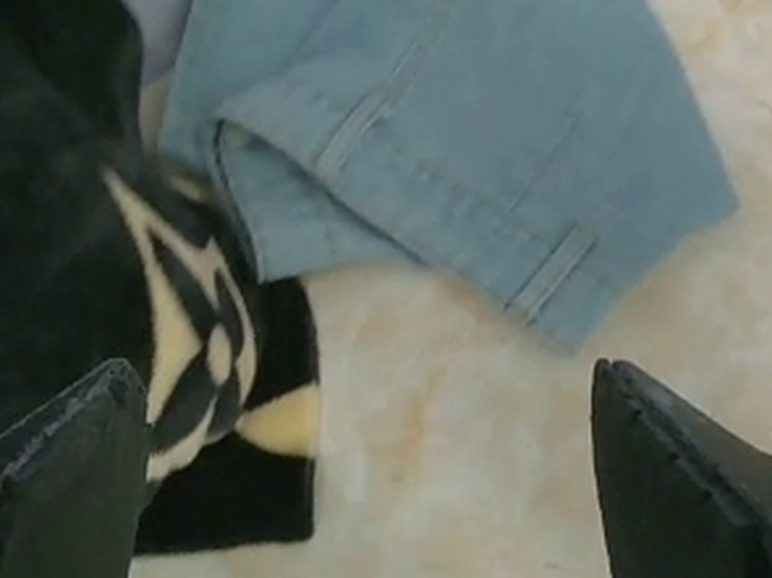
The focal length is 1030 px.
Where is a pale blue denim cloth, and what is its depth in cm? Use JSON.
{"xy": [430, 71], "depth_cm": 53.8}
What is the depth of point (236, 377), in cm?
44.2
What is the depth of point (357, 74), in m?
0.533
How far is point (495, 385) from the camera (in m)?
0.501
